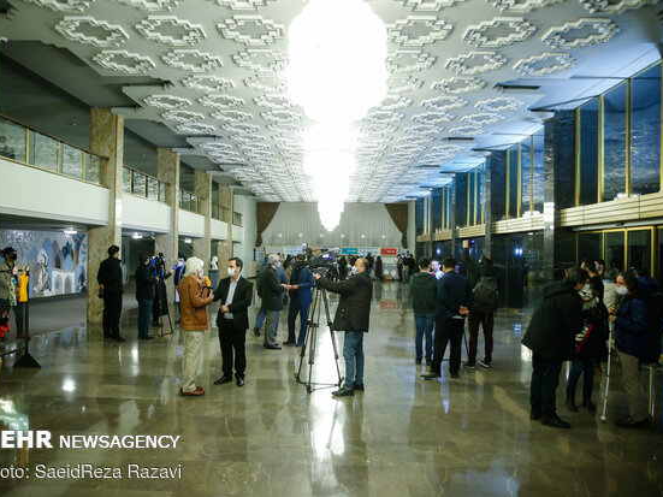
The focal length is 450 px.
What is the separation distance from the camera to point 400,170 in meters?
17.4

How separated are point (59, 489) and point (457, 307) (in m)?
4.70

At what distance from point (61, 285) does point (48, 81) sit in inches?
360

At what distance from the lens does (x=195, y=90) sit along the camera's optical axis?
8.66 meters

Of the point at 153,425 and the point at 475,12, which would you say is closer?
the point at 153,425

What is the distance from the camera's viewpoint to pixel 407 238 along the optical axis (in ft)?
99.7

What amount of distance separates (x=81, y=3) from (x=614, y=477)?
729 cm

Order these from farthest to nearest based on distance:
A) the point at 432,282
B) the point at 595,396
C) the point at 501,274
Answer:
the point at 501,274
the point at 432,282
the point at 595,396

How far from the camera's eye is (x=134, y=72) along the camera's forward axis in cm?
780

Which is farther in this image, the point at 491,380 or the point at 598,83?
the point at 598,83

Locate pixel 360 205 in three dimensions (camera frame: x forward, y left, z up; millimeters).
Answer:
(30707, -1965, 2955)

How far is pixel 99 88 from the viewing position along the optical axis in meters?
9.31

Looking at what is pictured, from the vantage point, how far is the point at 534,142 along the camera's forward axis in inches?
503

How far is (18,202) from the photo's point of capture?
297 inches

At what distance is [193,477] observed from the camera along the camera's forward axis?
3212mm

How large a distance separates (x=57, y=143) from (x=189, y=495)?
26.8 feet

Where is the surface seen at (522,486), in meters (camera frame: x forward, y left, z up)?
(3.15, -1.33, -1.66)

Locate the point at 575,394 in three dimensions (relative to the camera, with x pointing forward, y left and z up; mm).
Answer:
(5442, -2937, -1751)

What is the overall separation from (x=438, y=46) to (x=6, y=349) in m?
8.30

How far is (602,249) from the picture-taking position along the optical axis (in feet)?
32.1

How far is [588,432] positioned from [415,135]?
29.8 feet

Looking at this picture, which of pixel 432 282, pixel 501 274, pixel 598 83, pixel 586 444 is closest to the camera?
pixel 586 444

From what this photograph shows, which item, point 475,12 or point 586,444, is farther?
point 475,12
